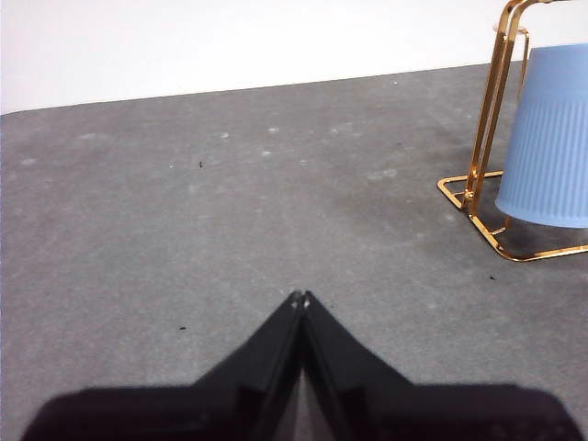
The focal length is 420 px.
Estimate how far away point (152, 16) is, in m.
0.620
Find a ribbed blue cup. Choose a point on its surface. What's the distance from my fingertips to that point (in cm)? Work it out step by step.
Where the fingertips would meet: at (300, 305), depth ≈ 13.3 cm
Ribbed blue cup: at (544, 186), depth ≈ 26.6 cm
Ahead = object depth - fingertip depth = 26.6 - 13.3 = 13.3 cm
Right of the fingertips ≈ 15.4 cm
Down from the fingertips ≈ -4.9 cm
Distance = √(ahead² + right² + down²) = √(13.3² + 15.4² + (-4.9)²) = 20.9 cm
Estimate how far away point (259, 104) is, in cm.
63.0
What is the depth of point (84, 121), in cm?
60.6
